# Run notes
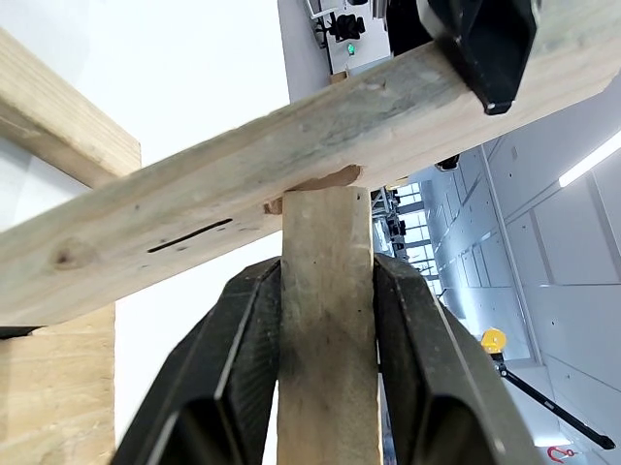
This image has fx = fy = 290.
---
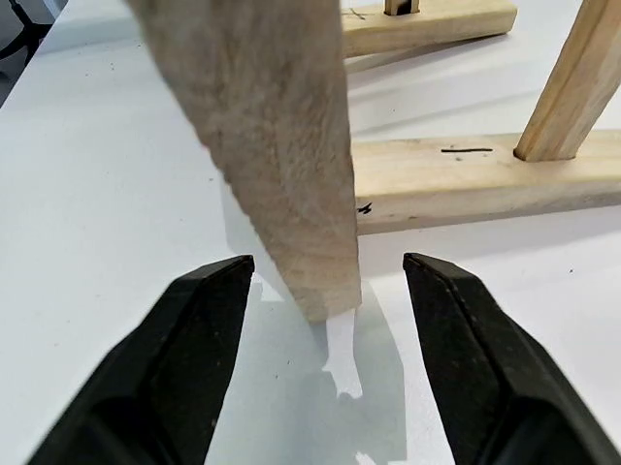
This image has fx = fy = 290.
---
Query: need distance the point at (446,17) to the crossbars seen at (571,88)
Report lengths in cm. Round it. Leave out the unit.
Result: 16
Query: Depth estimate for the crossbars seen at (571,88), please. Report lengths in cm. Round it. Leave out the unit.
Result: 11
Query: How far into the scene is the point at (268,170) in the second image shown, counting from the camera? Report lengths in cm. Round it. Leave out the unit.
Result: 6
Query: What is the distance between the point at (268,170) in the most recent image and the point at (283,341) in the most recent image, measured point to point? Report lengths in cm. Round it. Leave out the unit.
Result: 8
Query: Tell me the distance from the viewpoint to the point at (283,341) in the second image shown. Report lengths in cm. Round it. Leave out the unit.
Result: 13
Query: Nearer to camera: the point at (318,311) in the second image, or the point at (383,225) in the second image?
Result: point at (318,311) in the second image
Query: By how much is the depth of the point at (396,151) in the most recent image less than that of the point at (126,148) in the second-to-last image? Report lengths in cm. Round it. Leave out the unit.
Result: 5
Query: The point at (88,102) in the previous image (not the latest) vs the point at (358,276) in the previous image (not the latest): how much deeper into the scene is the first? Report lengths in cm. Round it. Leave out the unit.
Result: 9
